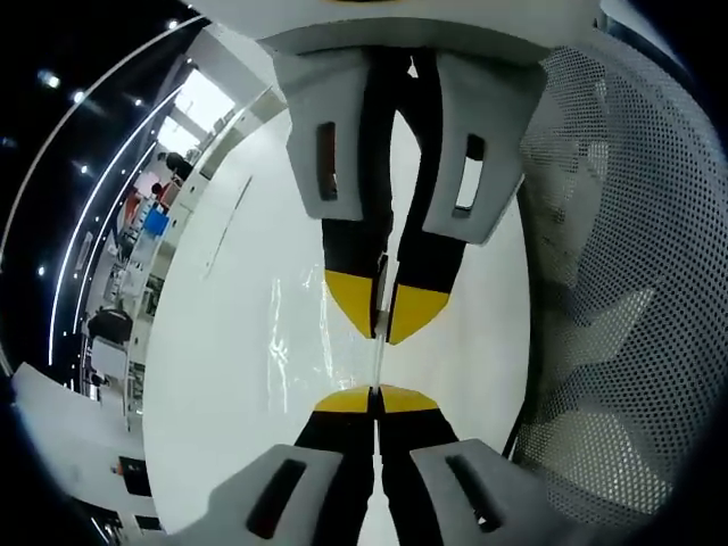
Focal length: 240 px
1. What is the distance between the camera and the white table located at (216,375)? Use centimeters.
31.0 centimetres
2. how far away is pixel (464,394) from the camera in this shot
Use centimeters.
15.3 centimetres
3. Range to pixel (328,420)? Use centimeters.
7.6 centimetres
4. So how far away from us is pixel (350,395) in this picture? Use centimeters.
9.6 centimetres
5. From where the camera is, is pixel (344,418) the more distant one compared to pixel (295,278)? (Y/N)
N
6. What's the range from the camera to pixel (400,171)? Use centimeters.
27.6 centimetres
